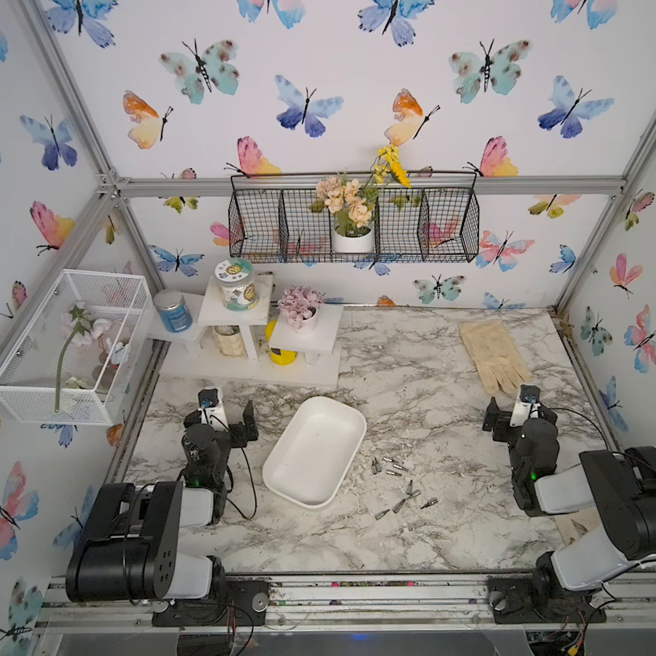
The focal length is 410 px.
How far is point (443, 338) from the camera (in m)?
1.16
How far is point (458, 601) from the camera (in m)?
0.77
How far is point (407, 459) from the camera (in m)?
0.94
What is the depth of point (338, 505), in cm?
87.1
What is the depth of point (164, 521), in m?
0.47
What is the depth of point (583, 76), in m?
0.81
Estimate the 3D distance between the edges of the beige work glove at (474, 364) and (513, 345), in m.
0.13
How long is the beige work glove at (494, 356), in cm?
24.4
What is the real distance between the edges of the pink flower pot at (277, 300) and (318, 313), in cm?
9.5
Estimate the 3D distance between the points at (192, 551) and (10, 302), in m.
0.57
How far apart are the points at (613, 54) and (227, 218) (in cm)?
81.1
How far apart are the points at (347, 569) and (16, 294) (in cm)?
78.4
